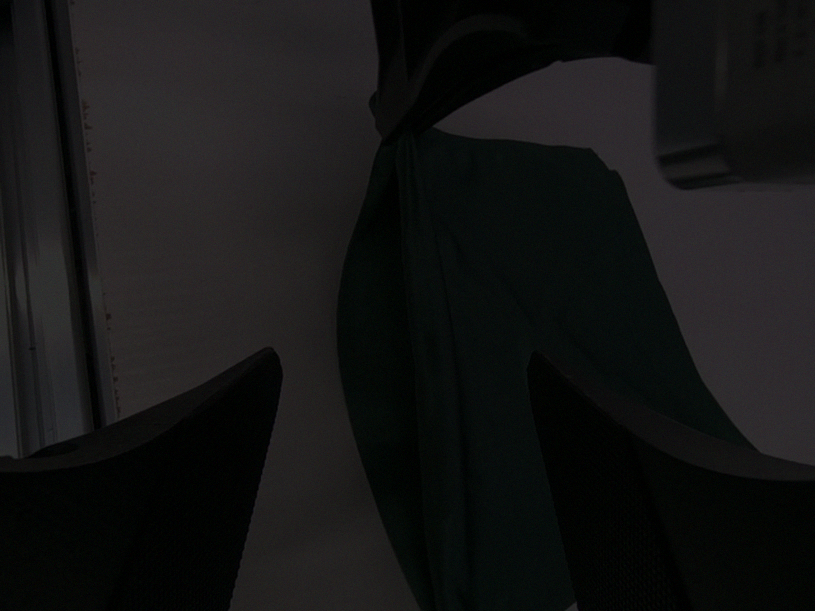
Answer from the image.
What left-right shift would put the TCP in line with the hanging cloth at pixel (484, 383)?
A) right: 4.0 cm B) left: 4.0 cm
A
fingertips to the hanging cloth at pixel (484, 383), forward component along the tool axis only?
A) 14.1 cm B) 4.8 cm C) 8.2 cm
B
